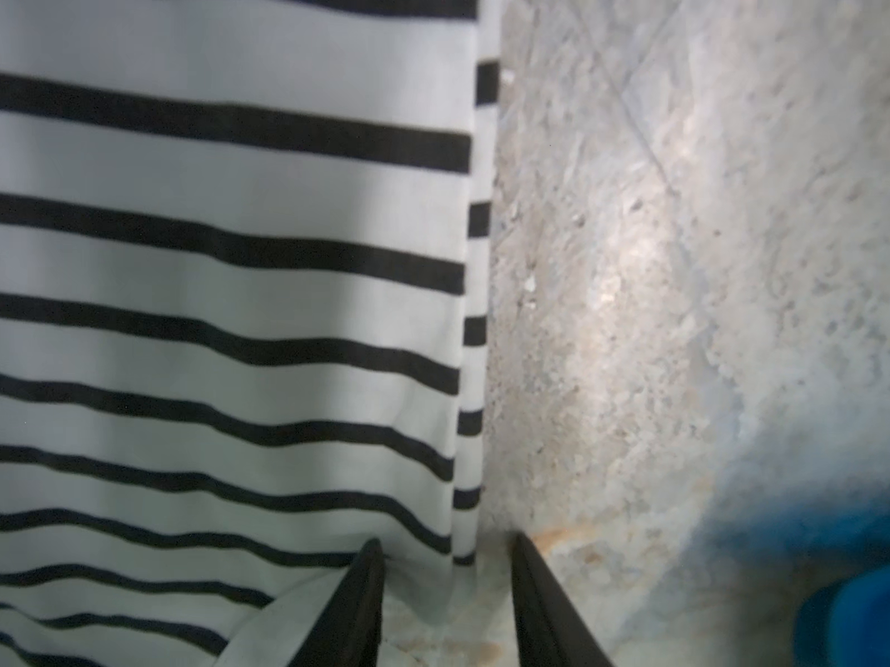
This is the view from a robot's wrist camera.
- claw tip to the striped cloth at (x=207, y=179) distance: 9.2 cm.
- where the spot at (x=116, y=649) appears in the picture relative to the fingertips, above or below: Below.
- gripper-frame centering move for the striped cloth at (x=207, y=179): 4.1 cm to the left, 8.2 cm up.
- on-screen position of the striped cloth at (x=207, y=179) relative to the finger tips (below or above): Above.
